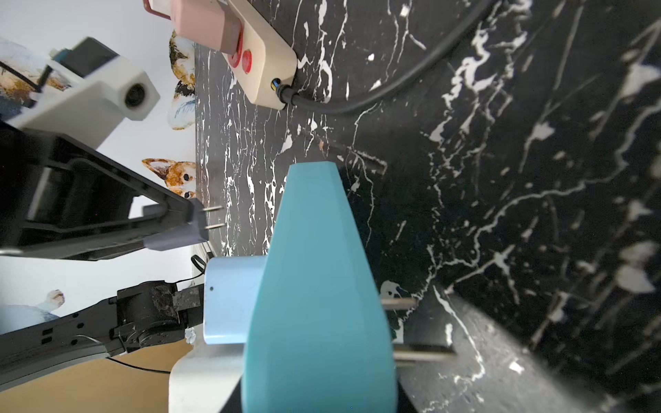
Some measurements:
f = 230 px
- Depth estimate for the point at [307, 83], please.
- It's roughly 17.6 centimetres from the lens.
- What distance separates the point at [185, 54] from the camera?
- Depth: 50.2 centimetres.
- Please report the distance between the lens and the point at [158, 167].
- Its depth is about 55.6 centimetres.
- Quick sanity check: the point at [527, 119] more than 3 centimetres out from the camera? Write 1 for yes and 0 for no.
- 1
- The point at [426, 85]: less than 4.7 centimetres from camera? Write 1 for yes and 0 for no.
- 0
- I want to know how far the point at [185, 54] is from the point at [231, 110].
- Estimated: 32.5 centimetres.
